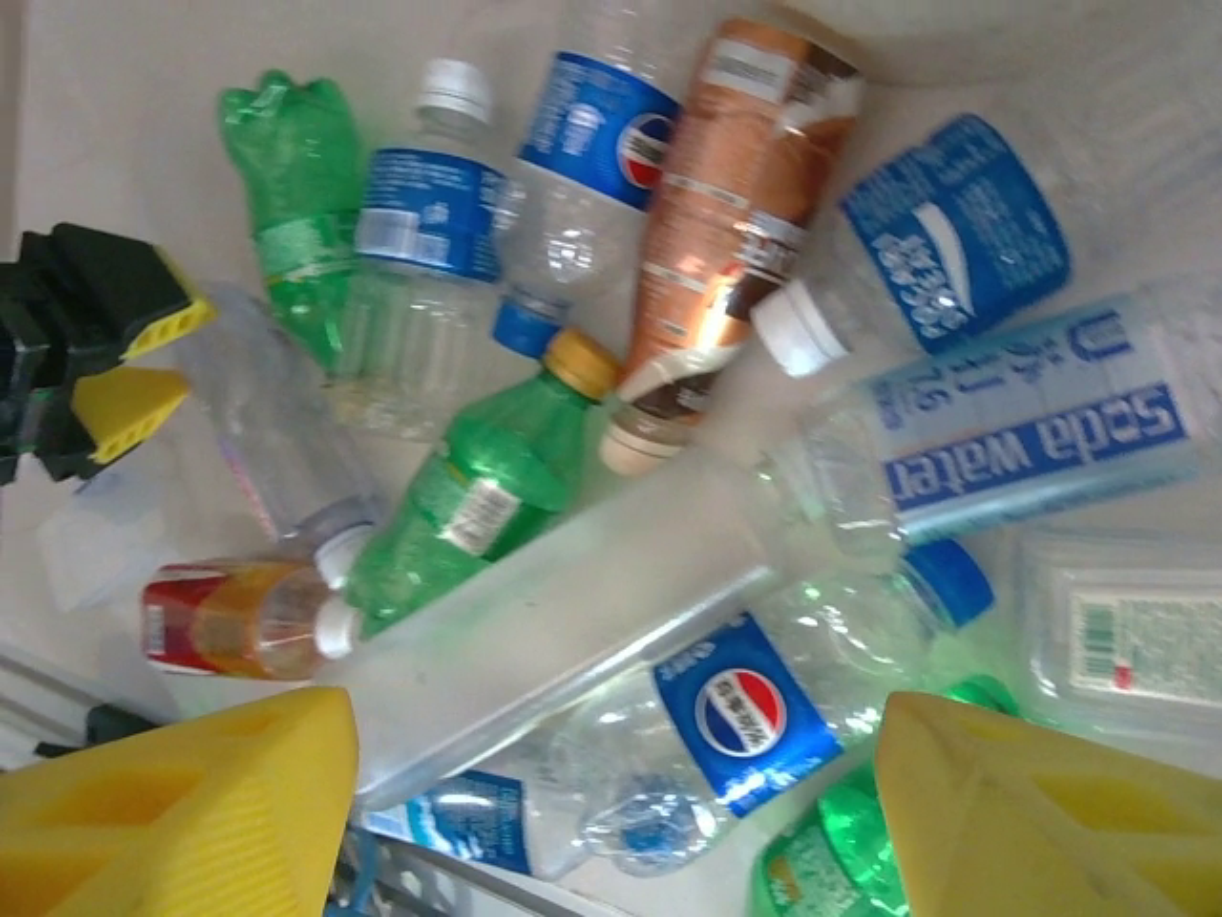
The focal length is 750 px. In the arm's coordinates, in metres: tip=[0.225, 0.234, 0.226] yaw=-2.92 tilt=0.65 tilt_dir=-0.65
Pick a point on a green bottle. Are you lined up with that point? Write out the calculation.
Green bottle: pixel (833, 868)
Going straight down, the gripper lands at: (848, 562)
Offset right in the picture ≈ 0.000 m
Offset up in the picture ≈ -0.094 m
Picture right, in the arm's axes = (cos(yaw), sin(yaw)) = (cos(-2.92), sin(-2.92)) = (-0.976, -0.220)
Picture up, in the arm's axes = (-sin(yaw), cos(yaw)) = (0.220, -0.976)
Move = offset right × picture right + offset up × picture up = 0.000 × (-0.976, -0.220) + (-0.094) × (0.220, -0.976) = (-0.021, 0.092) m
New position = tip + move = (0.225, 0.234) + (-0.021, 0.092) = (0.204, 0.326) m
Length of the move = √((-0.021)² + 0.092²) = 0.094 m
Lined up (within 0.02 m)? 0.094 ≥ 0.02, so no
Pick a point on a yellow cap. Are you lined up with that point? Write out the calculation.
Yellow cap: pixel (579, 362)
Going straight down, the gripper lands at: (848, 562)
Offset right in the picture ≈ -0.102 m
Offset up in the picture ≈ 0.074 m
Picture right, in the arm's axes = (cos(yaw), sin(yaw)) = (cos(-2.92), sin(-2.92)) = (-0.976, -0.220)
Picture up, in the arm's axes = (-sin(yaw), cos(yaw)) = (0.220, -0.976)
Move = offset right × picture right + offset up × picture up = -0.102 × (-0.976, -0.220) + 0.074 × (0.220, -0.976) = (0.116, -0.050) m
New position = tip + move = (0.225, 0.234) + (0.116, -0.050) = (0.341, 0.184) m
Length of the move = √(0.116² + (-0.050)²) = 0.126 m
Lined up (within 0.02 m)? 0.126 ≥ 0.02, so no
